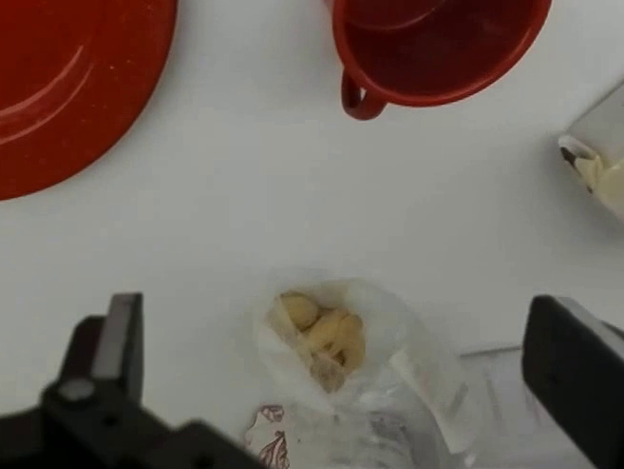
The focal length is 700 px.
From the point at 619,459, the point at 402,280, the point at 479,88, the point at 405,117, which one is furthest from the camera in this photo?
the point at 402,280

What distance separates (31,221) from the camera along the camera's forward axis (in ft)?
1.407

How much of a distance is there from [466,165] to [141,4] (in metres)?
0.225

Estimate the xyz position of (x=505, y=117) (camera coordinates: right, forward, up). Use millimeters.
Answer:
(114, 444, 70)

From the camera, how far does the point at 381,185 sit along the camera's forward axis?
0.457 meters

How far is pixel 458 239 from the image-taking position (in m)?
0.491

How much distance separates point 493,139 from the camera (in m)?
0.452

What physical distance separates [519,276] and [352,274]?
118mm

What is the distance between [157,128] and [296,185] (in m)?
0.096

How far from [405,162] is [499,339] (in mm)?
180

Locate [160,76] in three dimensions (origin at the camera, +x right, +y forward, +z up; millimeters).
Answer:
(-86, 390, 90)

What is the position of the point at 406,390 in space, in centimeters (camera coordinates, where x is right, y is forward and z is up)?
(6.7, 52.4, -11.4)

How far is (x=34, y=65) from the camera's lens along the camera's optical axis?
14.69 inches

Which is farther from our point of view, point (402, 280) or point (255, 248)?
point (402, 280)

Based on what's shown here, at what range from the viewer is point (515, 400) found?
528 mm

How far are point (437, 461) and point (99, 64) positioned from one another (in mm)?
351

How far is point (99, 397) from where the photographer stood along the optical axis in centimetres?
10.8

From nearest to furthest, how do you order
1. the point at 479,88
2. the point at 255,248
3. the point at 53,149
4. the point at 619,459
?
the point at 619,459 < the point at 479,88 < the point at 53,149 < the point at 255,248

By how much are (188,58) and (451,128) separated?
0.542 ft

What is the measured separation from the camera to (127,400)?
0.108m

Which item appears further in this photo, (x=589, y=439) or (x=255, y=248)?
(x=255, y=248)

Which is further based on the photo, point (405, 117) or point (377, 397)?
point (377, 397)

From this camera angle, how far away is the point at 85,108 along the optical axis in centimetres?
37.9
